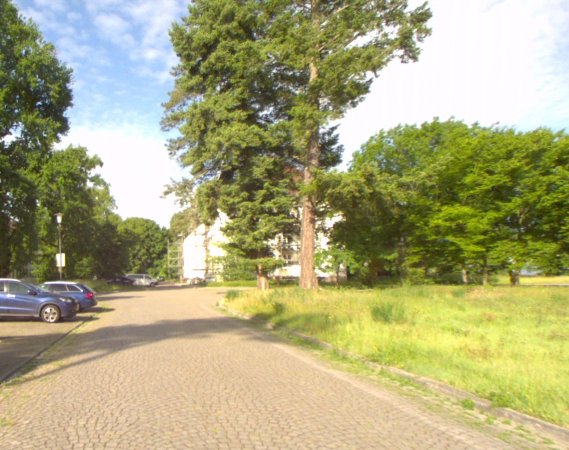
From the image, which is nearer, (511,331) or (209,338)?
(209,338)

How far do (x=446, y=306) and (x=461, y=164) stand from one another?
821 inches

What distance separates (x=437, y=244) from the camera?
38535mm

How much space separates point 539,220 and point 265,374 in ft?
120

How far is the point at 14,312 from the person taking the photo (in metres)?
13.7

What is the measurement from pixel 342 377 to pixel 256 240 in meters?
20.3

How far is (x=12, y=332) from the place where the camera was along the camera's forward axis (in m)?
12.3

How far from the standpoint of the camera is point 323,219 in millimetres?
32243

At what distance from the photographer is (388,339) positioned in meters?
9.43

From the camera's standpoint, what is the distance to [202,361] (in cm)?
827

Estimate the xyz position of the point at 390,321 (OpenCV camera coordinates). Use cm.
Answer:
(244, 248, 1274)

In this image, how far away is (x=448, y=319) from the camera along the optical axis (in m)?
14.9

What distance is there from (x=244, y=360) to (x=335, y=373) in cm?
166

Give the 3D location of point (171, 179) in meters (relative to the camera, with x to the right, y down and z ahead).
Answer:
(-8.20, -3.39, 32.51)

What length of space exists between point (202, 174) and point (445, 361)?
26736 millimetres

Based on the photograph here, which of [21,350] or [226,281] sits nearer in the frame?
[21,350]

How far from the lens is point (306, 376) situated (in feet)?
25.6

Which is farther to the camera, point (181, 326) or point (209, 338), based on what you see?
point (181, 326)

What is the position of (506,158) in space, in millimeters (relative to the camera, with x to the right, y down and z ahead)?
(13475, -4018, 36917)

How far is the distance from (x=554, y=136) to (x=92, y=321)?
33.1 meters

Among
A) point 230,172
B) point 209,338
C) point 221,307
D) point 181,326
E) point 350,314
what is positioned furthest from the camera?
point 230,172

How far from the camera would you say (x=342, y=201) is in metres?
26.3

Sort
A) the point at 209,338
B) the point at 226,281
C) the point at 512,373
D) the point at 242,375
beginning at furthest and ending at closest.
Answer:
the point at 226,281, the point at 209,338, the point at 512,373, the point at 242,375
